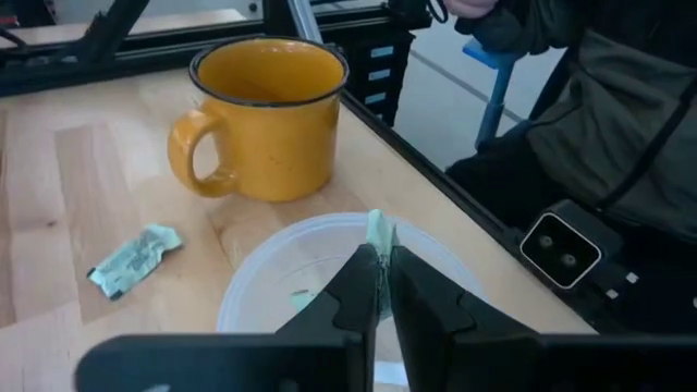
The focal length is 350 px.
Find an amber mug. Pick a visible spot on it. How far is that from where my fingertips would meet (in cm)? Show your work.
Where the fingertips would meet: pixel (384, 261), depth ≈ 11.0 cm
Amber mug: pixel (269, 80), depth ≈ 28.9 cm
Forward = object depth − fingertip depth = 28.9 − 11.0 = 17.9 cm
Right of the fingertips ≈ -7.8 cm
Down from the fingertips ≈ -11.7 cm
Straight-line distance = √(forward² + right² + down²) = √(17.9² + (-7.8)² + (-11.7)²) = 22.8 cm
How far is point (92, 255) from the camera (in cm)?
23.6
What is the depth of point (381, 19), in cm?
55.2
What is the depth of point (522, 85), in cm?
191.2
